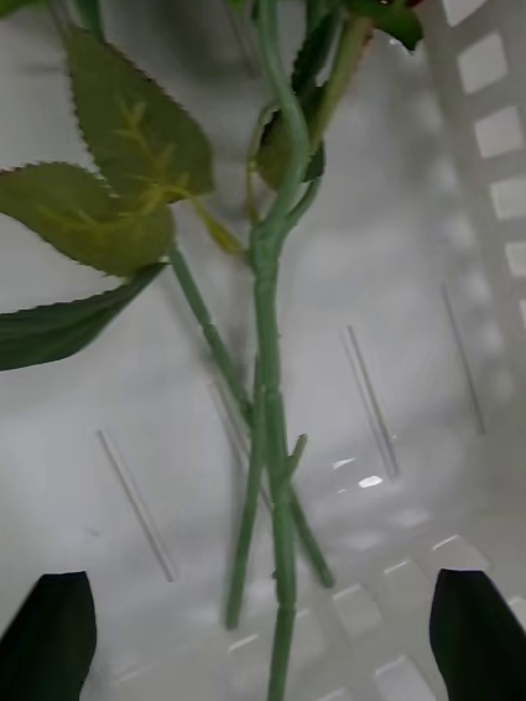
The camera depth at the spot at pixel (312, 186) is 19 centimetres.
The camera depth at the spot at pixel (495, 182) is 19 centimetres.
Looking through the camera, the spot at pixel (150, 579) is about 20 centimetres away.
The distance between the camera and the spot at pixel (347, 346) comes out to 21 centimetres.
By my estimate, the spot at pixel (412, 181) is 20 centimetres from the camera.
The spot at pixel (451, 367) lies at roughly 22 centimetres from the camera.
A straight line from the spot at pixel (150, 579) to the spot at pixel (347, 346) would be 13 centimetres long.
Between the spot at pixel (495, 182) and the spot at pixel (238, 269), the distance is 11 centimetres.
